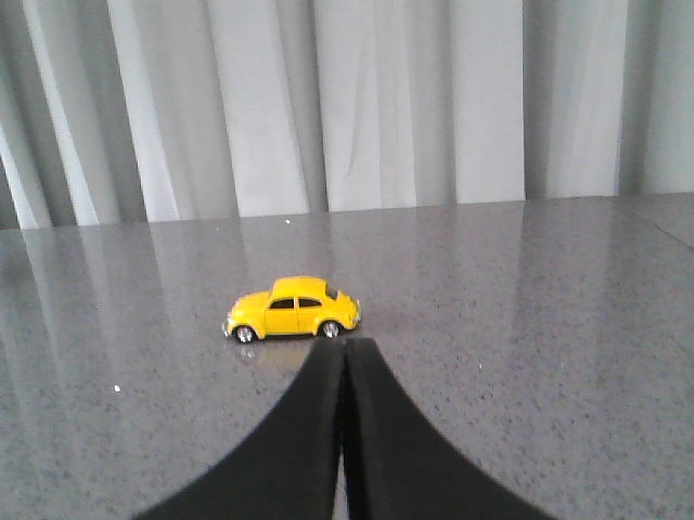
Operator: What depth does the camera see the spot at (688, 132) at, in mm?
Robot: around 714 mm
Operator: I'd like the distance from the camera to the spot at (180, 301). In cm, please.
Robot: around 51.4 cm
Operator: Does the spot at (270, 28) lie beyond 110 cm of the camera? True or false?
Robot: false
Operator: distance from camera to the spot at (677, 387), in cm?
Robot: around 34.1 cm
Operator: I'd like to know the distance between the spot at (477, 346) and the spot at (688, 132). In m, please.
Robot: around 0.525 m
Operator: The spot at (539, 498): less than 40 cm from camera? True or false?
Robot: true
